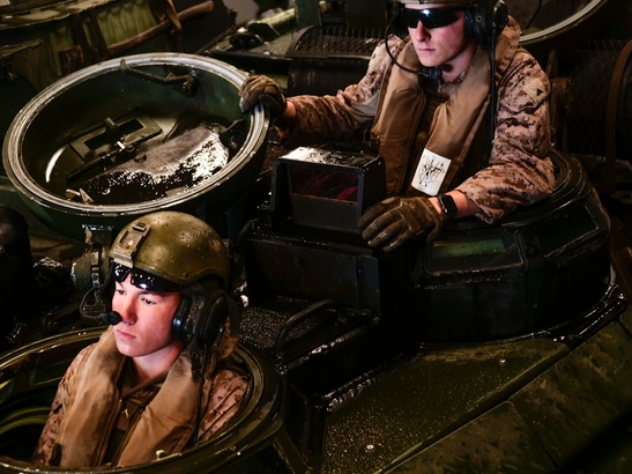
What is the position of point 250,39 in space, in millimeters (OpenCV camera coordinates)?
(-375, -1125, 7376)

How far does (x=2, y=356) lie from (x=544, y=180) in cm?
192

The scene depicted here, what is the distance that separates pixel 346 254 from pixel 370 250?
0.29 ft

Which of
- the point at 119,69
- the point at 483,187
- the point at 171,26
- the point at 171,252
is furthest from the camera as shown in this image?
the point at 171,26

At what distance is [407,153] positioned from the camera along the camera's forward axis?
4.84 metres

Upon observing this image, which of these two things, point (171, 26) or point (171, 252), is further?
point (171, 26)

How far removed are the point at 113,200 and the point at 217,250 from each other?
1425mm

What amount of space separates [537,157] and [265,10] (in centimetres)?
624

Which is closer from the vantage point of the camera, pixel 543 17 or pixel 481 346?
pixel 481 346

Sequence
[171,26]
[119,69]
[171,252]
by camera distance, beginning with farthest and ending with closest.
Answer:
[171,26] → [119,69] → [171,252]

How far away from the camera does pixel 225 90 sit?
5.30 meters

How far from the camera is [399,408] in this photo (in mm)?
4115

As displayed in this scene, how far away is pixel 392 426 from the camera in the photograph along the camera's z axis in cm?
401

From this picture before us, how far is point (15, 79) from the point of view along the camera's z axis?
19.3 ft

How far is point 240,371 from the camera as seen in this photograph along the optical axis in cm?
375

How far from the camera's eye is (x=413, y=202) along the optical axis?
4.21 metres

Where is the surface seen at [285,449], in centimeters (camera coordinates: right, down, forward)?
(-8, 58, 361)

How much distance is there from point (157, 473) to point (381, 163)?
143 centimetres

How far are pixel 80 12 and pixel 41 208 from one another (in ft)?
6.13

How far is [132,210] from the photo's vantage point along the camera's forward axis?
453cm

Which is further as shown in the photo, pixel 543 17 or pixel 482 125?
pixel 543 17

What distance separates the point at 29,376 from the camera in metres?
3.84

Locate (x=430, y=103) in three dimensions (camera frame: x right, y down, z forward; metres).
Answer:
(0.43, -0.50, 4.89)
